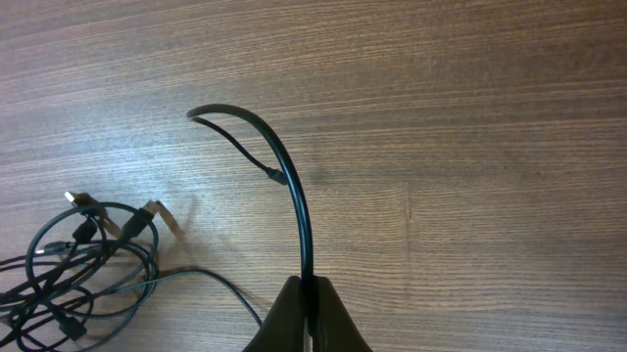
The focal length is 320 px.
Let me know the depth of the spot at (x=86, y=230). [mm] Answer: It's 300 mm away.
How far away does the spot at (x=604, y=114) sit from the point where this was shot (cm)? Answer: Around 23.1 cm.
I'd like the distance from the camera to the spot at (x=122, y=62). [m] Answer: Roughly 0.312 m from the viewpoint.
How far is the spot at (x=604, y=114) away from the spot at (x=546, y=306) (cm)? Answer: Straight line: 14.8 cm.
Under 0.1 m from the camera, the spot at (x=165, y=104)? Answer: nope
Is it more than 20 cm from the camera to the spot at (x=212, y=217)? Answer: yep
